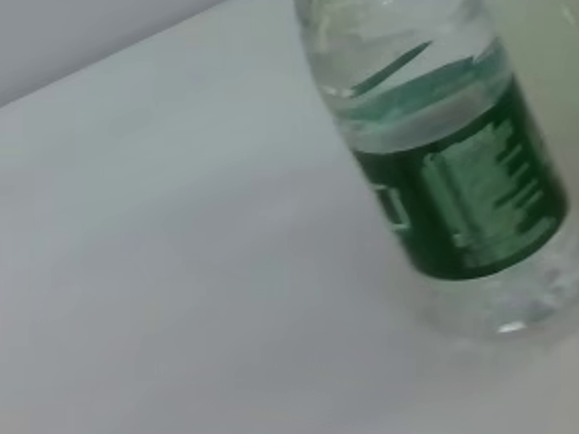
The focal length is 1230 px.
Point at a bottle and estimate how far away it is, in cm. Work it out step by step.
Location: (410, 70)
Edges: (334, 115), (495, 38)
Apparent size = sqrt((495 - 334)^2 + (115 - 38)^2) = 178 px
Real size ≈ 5.7 cm
Distance = focal length * real size / apparent size = 1230 * 5.7 / 178 = 39.4 cm
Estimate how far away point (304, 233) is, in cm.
54.4
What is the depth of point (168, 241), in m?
0.583
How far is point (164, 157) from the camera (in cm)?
69.0
